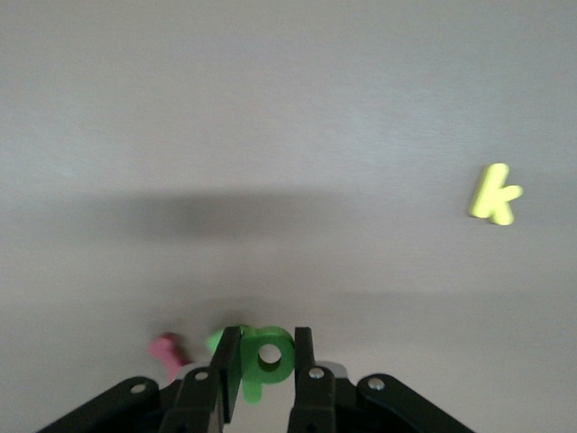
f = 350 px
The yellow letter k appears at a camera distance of 8.1 in.
